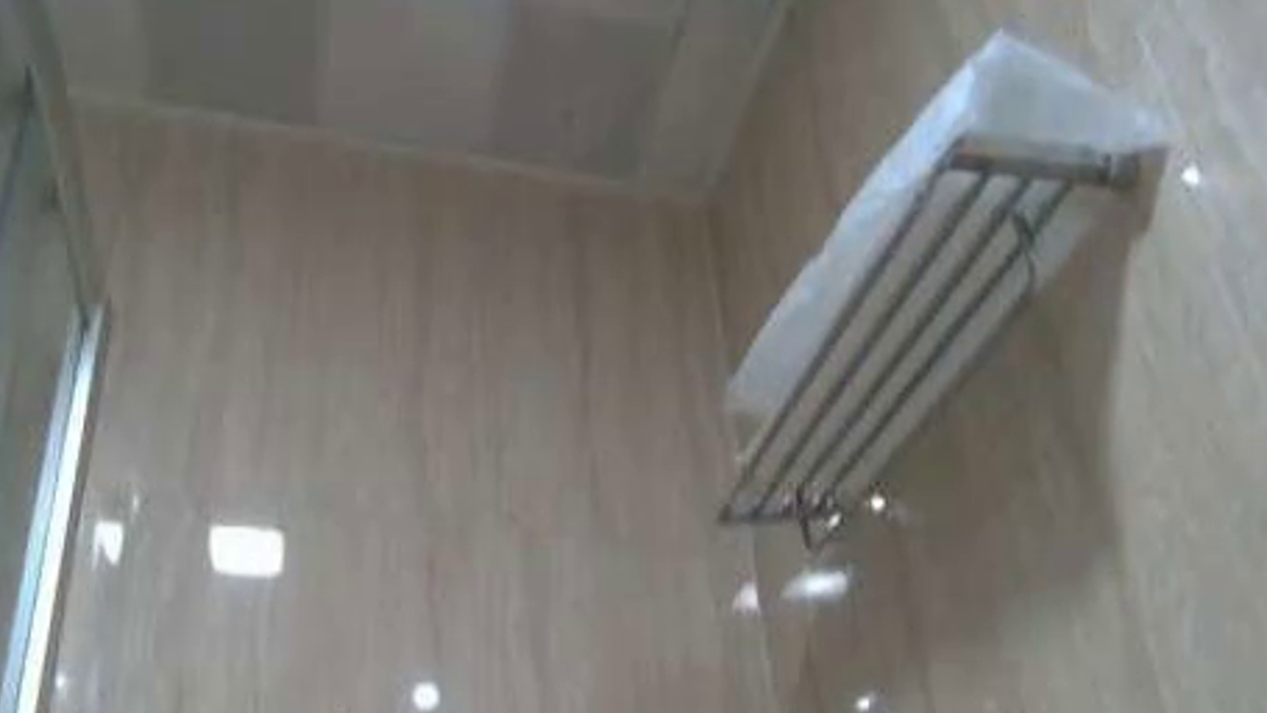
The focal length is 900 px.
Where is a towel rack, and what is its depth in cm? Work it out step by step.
Location: (911, 299)
Opposite edges: (736, 522), (1058, 146)
Size in pixels = √((1058 - 736)² + (522 - 146)²) = 495 px
Physical size ≈ 55.8 cm
Distance = focal length · physical size / size in pixels = 900 · 55.8 / 495 = 101.5 cm
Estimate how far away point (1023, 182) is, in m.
0.845
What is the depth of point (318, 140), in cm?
167.8
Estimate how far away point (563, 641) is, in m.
1.382
